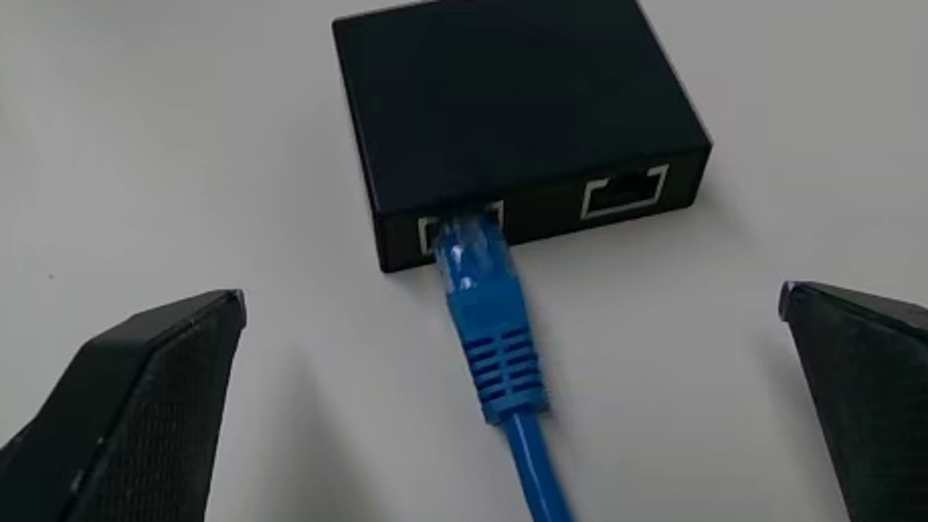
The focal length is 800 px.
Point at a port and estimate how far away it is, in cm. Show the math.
Pixel: (631, 191)
Opposite edges: (583, 202), (664, 184)
Size in the image = sqrt((664 - 583)^2 + (202 - 184)^2) = 83 px
Real size ≈ 1.4 cm
Distance from the camera = focal length * real size / size in the image = 800 * 1.4 / 83 = 13.5 cm
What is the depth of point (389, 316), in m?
0.13
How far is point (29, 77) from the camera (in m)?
0.17
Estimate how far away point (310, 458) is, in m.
0.12
